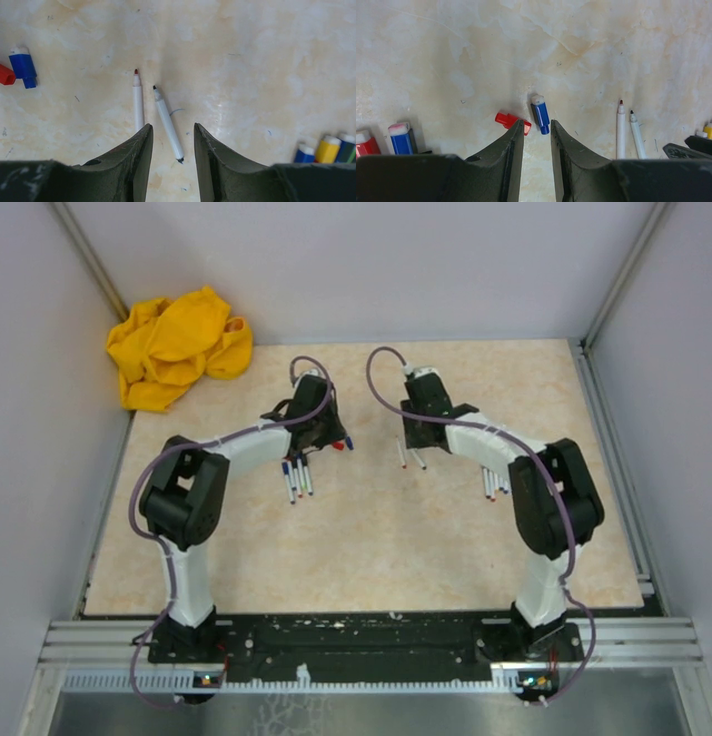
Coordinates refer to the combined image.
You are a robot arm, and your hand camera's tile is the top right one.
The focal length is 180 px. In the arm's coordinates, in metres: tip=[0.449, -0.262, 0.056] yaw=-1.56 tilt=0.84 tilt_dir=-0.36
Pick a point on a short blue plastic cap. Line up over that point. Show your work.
Short blue plastic cap: at (540, 115)
Going straight down, the gripper lands at: (523, 116)
Error right in the picture ≈ 0.014 m
Error up in the picture ≈ 0.002 m
Picture right, in the arm's axes = (cos(yaw), sin(yaw)) = (cos(-1.56), sin(-1.56)) = (0.011, -1.000)
Picture up, in the arm's axes = (-sin(yaw), cos(yaw)) = (1.000, 0.011)
Move = error right × picture right + error up × picture up = 0.014 × (0.011, -1.000) + 0.002 × (1.000, 0.011) = (0.002, -0.014) m
New position = tip + move = (0.449, -0.262) + (0.002, -0.014) = (0.451, -0.276) m
Distance to move = √(0.002² + (-0.014)²) = 0.014 m
Lined up already (within 0.02 m)? 0.014 < 0.02, so yes
